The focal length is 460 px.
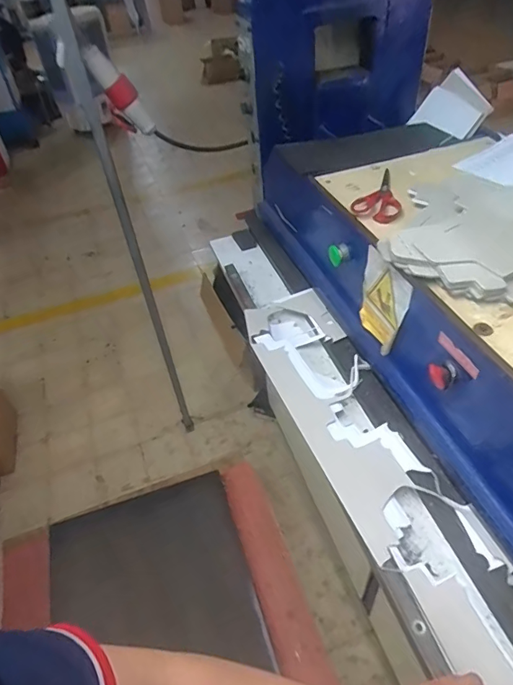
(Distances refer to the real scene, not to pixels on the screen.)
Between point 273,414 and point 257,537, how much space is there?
544 mm

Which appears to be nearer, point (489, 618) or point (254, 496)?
point (489, 618)

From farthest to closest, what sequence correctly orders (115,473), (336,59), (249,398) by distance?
(249,398) → (115,473) → (336,59)

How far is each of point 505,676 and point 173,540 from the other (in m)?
1.226

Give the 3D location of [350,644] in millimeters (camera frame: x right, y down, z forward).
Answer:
(296, 943, 1425)

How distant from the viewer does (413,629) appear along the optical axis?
567 millimetres

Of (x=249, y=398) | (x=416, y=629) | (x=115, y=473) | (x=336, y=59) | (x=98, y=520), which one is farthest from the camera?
(x=249, y=398)

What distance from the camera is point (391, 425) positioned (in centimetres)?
77.4

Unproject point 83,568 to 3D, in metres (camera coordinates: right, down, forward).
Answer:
(-0.572, 0.749, 1.511)

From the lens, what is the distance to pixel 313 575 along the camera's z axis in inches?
62.42

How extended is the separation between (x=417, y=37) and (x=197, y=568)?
5.482 feet

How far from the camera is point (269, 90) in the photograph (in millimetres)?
1066

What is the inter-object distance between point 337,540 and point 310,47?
4.909 ft

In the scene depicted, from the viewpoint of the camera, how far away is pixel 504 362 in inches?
21.55

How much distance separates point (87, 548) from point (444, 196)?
1504 millimetres

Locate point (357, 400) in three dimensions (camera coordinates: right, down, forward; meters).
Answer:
(0.188, 0.108, 0.850)

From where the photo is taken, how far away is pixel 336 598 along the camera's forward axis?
1.519 meters

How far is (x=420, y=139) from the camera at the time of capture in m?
1.131

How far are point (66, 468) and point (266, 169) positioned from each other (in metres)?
1.454

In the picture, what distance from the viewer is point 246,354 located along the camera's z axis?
199.8 centimetres

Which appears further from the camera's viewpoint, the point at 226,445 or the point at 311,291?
the point at 226,445

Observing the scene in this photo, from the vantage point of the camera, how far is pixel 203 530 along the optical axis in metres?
1.580

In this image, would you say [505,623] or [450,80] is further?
[450,80]
